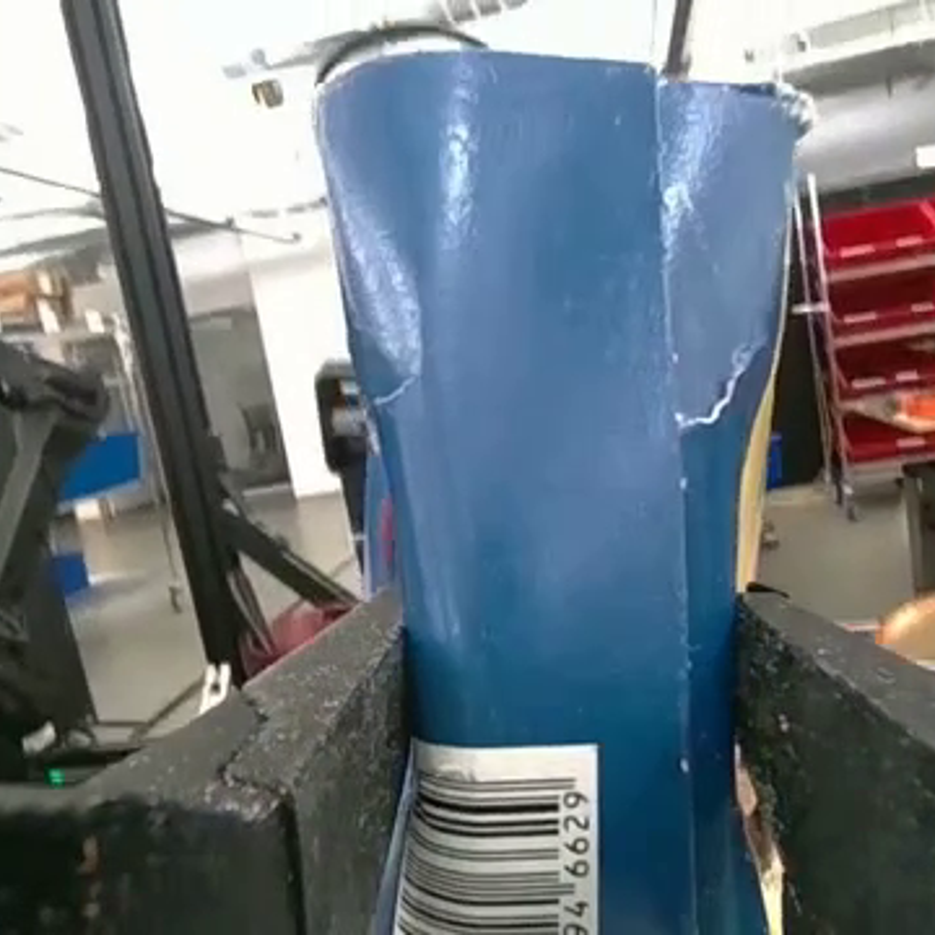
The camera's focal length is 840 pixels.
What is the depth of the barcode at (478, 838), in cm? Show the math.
True span ≈ 2.1 cm
Edges: (403, 838), (598, 838)
Span in the image = 598 - 403 = 195 px
Depth = focal length * true span / span in the image = 840 * 2.1 / 195 = 9.0 cm
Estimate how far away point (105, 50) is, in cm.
60.5
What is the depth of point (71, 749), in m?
0.763
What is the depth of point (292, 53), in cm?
397.9
